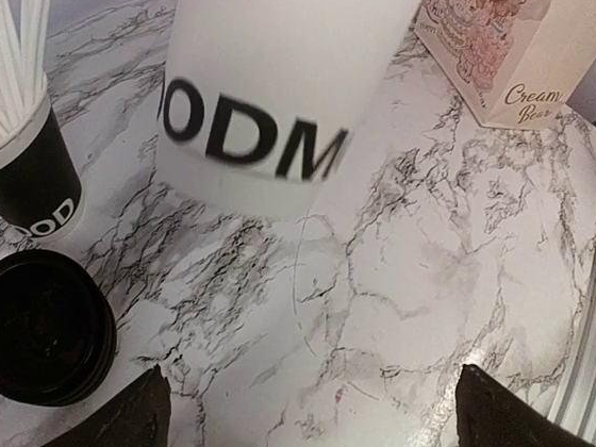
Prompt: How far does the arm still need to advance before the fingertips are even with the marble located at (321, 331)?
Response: 103 millimetres.

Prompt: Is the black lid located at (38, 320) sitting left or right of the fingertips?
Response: Left.

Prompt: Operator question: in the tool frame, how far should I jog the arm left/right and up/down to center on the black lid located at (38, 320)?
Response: Left 159 millimetres; down 42 millimetres.

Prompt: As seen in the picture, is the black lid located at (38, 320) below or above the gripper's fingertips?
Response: Above.

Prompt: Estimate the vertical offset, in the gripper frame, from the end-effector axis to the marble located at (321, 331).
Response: Down 77 millimetres.

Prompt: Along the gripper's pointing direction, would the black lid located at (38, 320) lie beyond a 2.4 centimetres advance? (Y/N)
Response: Y.

